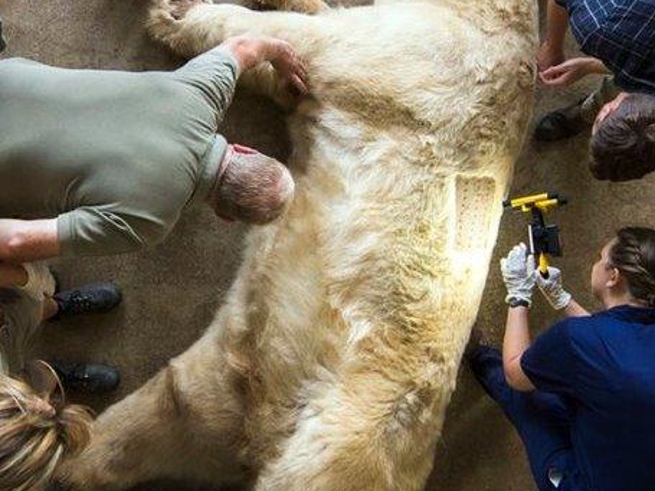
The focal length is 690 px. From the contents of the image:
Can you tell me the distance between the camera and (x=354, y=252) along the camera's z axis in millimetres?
2778

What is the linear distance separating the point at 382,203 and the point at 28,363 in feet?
5.62

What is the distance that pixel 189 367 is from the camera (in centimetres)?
312

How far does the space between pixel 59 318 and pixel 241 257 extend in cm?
97

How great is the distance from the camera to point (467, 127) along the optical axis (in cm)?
290

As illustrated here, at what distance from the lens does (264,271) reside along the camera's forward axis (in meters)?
2.94

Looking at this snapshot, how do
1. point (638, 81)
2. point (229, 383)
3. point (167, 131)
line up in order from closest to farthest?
point (167, 131) → point (638, 81) → point (229, 383)

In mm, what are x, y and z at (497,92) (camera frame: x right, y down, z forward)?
(719, -656, 2966)

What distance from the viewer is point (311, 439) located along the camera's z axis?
9.18ft

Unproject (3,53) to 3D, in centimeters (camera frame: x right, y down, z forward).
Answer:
(-164, -97, 331)

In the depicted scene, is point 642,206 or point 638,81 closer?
point 638,81

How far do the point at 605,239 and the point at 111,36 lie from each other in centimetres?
283

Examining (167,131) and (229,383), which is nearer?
(167,131)

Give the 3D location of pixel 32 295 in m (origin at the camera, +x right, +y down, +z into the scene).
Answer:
(-1.20, 0.20, 2.74)

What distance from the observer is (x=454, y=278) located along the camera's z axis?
2.92m

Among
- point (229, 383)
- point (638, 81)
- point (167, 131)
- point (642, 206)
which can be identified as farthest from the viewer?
point (642, 206)

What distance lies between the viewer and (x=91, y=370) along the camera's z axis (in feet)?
11.1

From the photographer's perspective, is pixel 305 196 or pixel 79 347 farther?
pixel 79 347

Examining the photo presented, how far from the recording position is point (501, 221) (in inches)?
146

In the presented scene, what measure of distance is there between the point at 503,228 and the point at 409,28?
1282mm

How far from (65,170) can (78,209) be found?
0.43 ft

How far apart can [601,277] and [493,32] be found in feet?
3.70

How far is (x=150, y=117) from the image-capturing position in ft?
7.12
